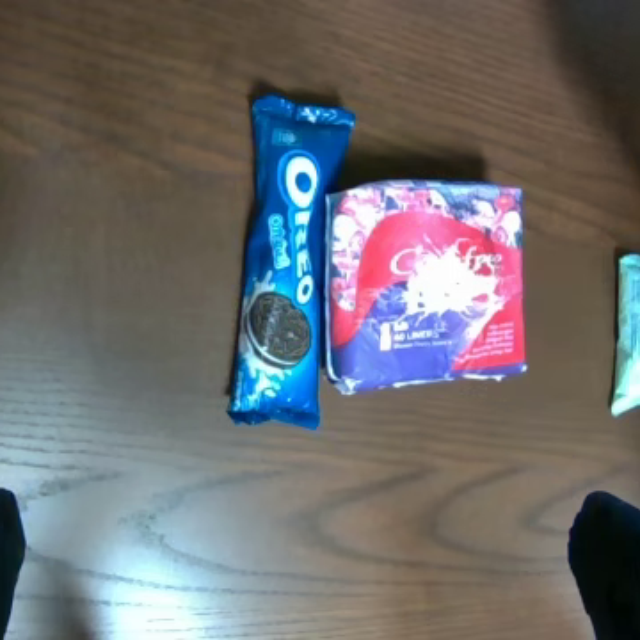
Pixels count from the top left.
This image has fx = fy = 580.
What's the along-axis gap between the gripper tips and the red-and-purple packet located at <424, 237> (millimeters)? Roughly 254 mm ahead of the tips.
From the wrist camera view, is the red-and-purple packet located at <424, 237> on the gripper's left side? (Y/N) N.
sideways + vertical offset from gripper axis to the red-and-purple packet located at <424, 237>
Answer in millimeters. It's 77 mm right and 32 mm down in the gripper's frame.
